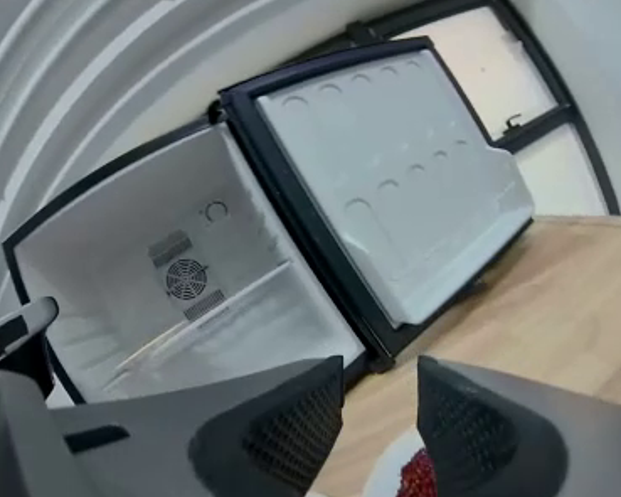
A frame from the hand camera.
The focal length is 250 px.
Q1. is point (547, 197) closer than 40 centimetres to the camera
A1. No

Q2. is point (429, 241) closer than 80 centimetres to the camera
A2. Yes

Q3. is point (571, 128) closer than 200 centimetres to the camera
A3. Yes

